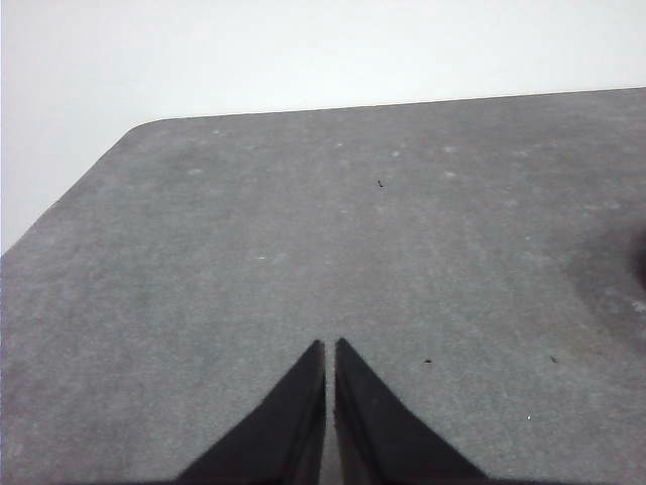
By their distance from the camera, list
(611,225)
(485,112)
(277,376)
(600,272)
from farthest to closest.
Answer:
(485,112) > (611,225) > (600,272) > (277,376)

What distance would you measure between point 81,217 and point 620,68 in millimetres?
749

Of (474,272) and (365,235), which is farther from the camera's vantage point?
(365,235)

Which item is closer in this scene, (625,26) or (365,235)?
(365,235)

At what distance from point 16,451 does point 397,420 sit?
24.8cm

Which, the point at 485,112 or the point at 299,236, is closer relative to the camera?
the point at 299,236

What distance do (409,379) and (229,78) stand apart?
54.5 centimetres

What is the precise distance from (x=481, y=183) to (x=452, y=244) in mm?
118

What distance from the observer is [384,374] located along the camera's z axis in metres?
0.268

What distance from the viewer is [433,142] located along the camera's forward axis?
1.849 feet

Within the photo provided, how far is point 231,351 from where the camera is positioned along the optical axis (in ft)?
0.952

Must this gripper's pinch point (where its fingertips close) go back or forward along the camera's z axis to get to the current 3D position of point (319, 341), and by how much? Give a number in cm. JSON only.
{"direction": "forward", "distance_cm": 17.0}

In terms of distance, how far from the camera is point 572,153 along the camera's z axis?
20.25 inches

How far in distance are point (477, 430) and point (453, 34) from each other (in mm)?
571

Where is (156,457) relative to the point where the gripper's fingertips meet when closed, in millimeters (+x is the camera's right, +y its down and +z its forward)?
(-88, 78, 109)

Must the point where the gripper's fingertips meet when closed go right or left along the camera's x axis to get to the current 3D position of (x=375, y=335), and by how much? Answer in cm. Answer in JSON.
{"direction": "right", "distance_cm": 2.8}

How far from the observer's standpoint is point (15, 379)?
28.1cm

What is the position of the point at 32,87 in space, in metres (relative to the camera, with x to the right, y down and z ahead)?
(-0.429, -0.224, 0.662)

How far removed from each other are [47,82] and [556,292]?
70.8cm

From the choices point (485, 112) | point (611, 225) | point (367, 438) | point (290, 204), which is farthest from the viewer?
point (485, 112)

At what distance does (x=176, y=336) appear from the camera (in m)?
0.304

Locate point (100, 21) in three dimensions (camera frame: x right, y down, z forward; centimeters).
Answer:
(-31.1, -30.0, 62.3)

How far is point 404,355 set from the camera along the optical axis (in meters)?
0.279

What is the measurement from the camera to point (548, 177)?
467 mm

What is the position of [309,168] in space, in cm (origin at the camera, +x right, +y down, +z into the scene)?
(-2.4, -8.5, 51.9)

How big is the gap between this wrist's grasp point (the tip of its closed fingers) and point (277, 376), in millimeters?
159

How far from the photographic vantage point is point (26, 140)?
2.302ft
